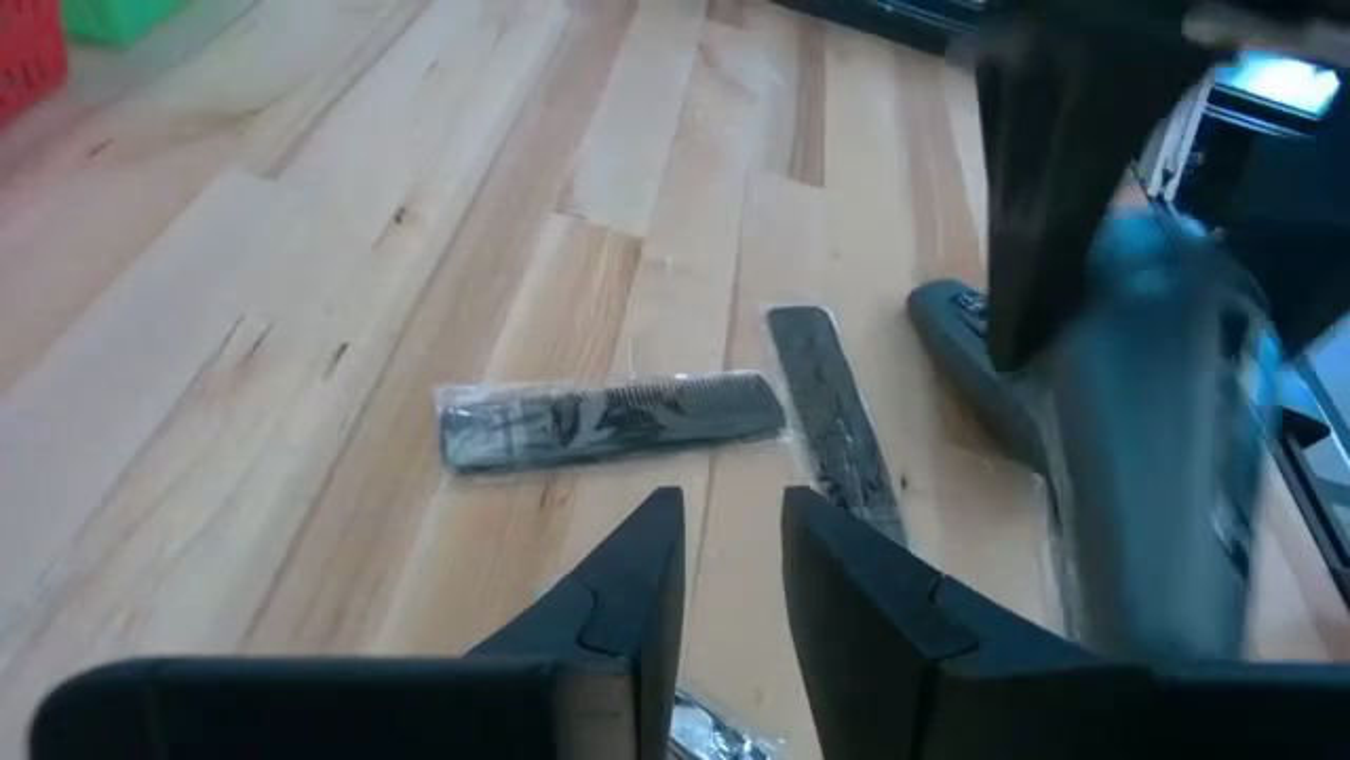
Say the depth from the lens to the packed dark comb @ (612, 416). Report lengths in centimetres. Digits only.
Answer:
25.2
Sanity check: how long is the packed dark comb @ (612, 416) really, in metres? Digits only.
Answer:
0.130
